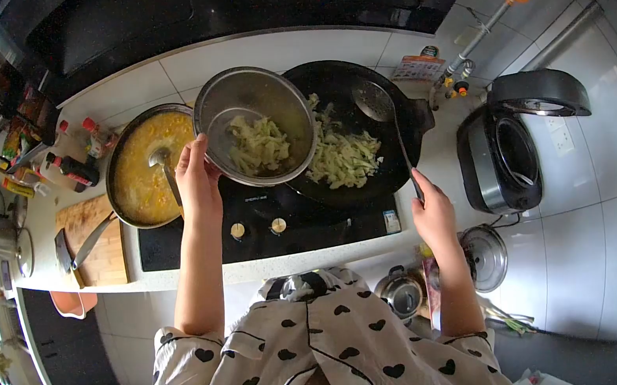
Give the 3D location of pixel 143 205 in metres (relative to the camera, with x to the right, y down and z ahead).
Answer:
(-0.379, 0.026, 0.460)

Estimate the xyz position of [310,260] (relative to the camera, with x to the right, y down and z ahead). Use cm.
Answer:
(0.5, 17.6, 60.6)

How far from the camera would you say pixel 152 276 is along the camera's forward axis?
1.788ft

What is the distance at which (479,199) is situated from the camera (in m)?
0.605

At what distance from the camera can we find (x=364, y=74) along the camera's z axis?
1.796ft

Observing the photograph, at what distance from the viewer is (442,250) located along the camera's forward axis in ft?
1.017

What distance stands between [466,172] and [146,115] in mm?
954

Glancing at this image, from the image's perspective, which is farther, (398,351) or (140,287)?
(140,287)

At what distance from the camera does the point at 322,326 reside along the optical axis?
30.2 cm

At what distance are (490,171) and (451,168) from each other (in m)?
0.206

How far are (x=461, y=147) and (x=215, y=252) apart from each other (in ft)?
2.518

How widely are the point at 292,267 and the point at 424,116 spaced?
491 millimetres

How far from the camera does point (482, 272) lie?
2.832ft

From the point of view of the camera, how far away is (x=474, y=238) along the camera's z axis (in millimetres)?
951

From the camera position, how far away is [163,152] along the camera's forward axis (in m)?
0.497

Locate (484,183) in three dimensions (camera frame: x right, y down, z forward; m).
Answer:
(0.501, -0.029, 0.554)

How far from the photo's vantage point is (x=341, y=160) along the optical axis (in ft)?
1.808

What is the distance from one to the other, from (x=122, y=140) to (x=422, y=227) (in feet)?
2.290

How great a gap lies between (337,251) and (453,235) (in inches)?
13.68
